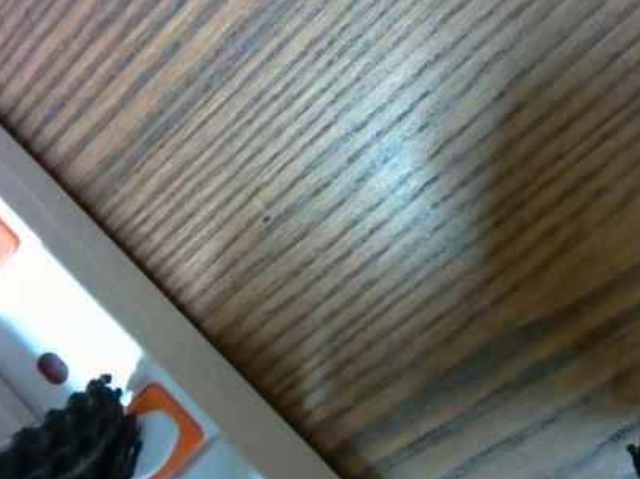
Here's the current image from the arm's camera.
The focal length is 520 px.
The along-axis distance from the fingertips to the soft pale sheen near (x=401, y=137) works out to 33mm.
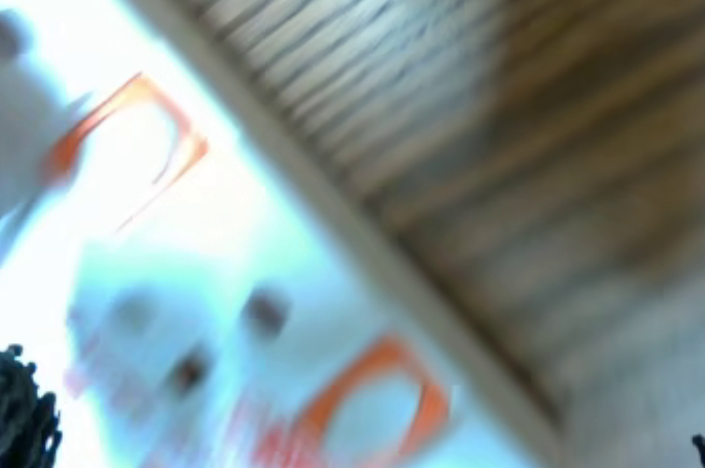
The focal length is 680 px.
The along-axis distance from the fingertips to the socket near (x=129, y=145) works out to 18mm.
